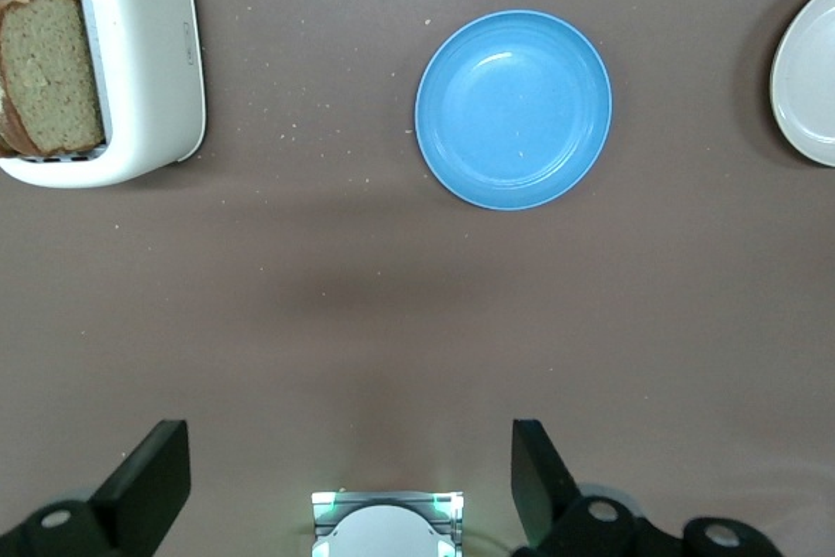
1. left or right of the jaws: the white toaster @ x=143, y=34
Left
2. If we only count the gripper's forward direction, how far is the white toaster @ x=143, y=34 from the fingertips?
10.8 in
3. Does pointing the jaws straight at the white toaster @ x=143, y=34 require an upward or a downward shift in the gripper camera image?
Up
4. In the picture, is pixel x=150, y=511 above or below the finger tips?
Below
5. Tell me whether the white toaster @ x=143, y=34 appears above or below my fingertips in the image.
Above
